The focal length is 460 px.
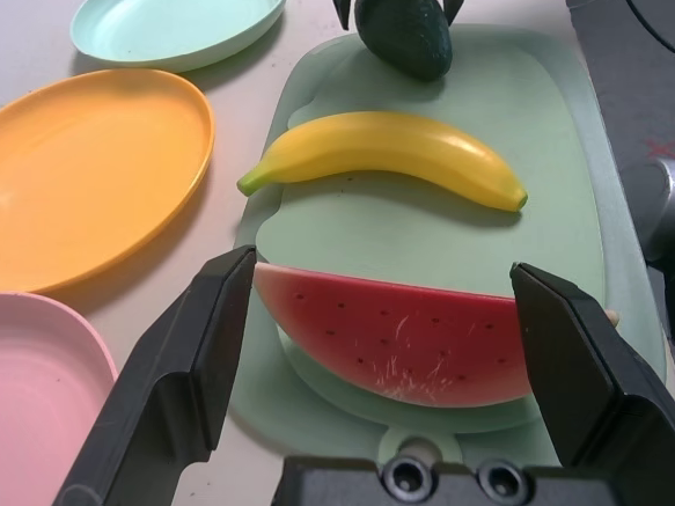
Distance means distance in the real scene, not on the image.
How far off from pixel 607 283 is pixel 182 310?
208 mm

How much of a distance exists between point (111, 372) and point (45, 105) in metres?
0.26

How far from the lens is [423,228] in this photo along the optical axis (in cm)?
25.5

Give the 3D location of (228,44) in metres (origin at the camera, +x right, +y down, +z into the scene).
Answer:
(-0.085, -0.163, 0.354)

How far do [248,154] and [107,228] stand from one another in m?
0.10

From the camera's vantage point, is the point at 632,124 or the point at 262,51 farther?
the point at 632,124

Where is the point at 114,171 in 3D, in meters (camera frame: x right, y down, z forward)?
(-0.154, -0.056, 0.316)

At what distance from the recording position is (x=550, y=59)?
318 mm

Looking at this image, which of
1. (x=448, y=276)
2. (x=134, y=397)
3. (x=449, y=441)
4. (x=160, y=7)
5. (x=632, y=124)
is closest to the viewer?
(x=134, y=397)

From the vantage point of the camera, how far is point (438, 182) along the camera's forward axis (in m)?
0.25

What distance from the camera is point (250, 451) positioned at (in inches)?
7.98

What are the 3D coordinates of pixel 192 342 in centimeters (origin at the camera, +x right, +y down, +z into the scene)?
(-2.7, 1.6, 8.5)

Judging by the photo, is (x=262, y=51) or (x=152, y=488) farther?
(x=262, y=51)

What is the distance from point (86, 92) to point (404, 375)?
13.54 inches

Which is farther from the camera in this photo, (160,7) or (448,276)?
(160,7)

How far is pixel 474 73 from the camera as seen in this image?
0.32m

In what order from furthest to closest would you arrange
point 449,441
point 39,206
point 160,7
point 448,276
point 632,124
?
point 632,124 → point 160,7 → point 39,206 → point 448,276 → point 449,441

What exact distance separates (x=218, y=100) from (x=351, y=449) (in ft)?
0.91

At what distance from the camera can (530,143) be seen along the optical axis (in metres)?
0.28

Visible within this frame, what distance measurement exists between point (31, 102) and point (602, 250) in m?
0.41

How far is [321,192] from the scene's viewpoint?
0.906ft

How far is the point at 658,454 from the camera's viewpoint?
0.240ft

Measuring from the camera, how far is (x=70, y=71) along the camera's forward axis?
0.41 meters
